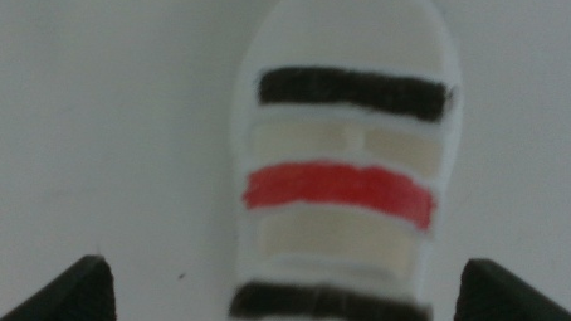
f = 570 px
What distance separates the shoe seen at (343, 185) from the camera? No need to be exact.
Close to 123 mm.
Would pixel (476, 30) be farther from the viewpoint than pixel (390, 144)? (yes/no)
Yes
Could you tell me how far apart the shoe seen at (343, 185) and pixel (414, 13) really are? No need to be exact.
Straight line: 57 mm.
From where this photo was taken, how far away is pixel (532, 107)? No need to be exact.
161 mm or so.
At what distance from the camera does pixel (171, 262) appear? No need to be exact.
It's roughly 181 mm from the lens.
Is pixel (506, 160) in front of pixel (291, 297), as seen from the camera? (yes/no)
No
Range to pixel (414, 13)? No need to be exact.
That's 152 mm.
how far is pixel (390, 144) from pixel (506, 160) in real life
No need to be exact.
I'd say 55 mm.
